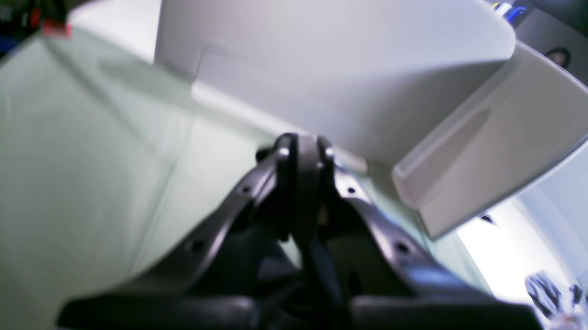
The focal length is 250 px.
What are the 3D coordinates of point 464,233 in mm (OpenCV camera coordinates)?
(497, 197, 746)

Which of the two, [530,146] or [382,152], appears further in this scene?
[382,152]

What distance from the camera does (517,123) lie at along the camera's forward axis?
21.74 inches

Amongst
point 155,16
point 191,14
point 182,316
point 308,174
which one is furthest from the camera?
point 155,16

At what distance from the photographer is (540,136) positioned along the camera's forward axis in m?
0.506

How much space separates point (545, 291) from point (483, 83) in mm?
633

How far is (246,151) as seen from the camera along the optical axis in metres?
0.557

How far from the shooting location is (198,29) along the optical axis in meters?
0.552

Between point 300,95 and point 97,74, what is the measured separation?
437 mm

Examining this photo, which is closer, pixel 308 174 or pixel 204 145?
pixel 308 174

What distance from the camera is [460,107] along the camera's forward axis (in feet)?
2.220

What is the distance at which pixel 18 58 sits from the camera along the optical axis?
433 mm

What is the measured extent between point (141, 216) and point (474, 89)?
0.784 metres

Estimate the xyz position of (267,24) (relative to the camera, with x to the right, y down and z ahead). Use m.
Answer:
(-0.070, -0.313, 0.542)

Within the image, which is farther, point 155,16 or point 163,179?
point 155,16

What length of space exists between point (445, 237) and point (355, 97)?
45.9cm

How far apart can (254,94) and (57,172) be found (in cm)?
42.5

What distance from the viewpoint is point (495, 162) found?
57.7 cm

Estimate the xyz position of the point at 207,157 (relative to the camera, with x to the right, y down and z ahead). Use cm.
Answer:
(-17.9, -2.0, 49.0)

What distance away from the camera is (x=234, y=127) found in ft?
1.954

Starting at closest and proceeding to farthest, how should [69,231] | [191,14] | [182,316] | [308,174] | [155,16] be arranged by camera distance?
[182,316]
[308,174]
[69,231]
[191,14]
[155,16]

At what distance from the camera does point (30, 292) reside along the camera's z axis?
9.86 inches

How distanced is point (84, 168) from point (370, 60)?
1.951 ft
